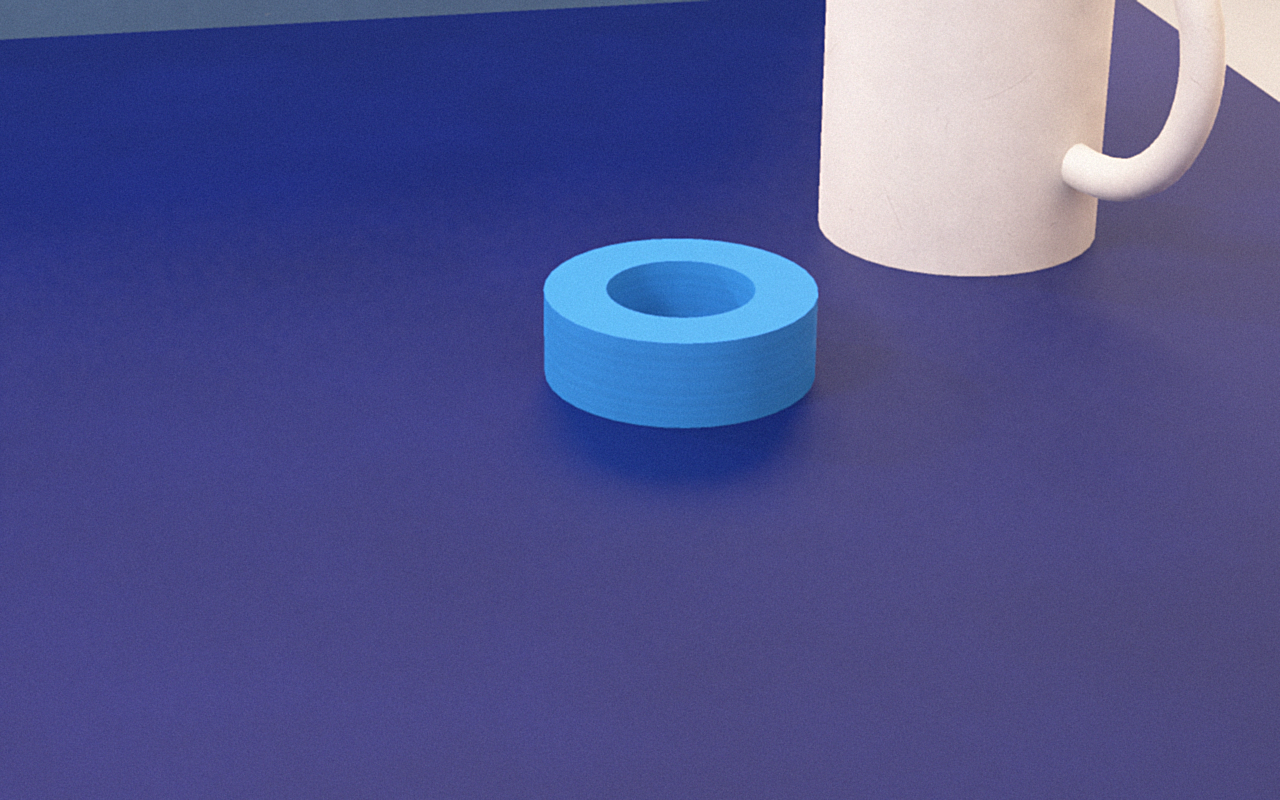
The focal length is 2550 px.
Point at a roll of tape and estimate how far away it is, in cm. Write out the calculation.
Location: (680, 354)
Edge pixels: (544, 333), (815, 333)
Apparent span = 815 − 544 = 271 px
True span ≈ 5.7 cm
Distance from the camera = focal length × true span ÷ apparent span = 2550 × 5.7 ÷ 271 = 53.6 cm
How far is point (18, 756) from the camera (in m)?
0.412
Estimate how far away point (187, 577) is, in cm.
46.6
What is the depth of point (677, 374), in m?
0.520
